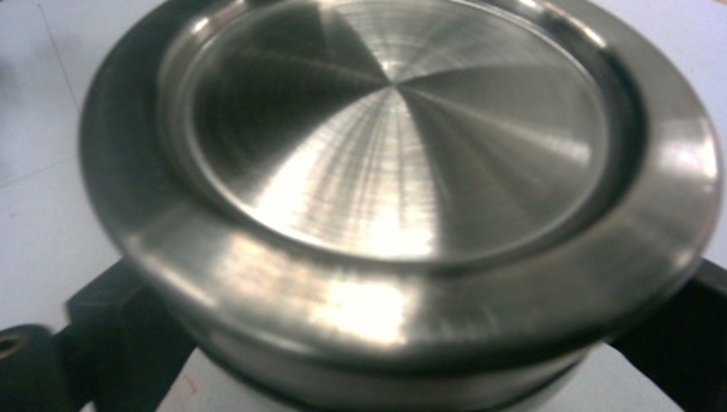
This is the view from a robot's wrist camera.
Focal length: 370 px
greater camera distance (the spot at column 660, row 395, the spot at column 66, row 239) ... the spot at column 66, row 239
the spot at column 702, row 30 camera range ... 23 cm
viewer distance to the spot at column 36, row 265 ... 16 cm
the spot at column 633, row 390 depth from viewpoint ... 12 cm
the spot at column 618, row 357 camera depth ... 12 cm
straight-line distance the spot at column 618, row 357 to the spot at column 36, row 265 ... 23 cm
point-to-point distance the spot at column 66, row 239–the spot at column 660, row 395 ... 24 cm
sensor-to-spot at column 631, row 19 distance ... 25 cm
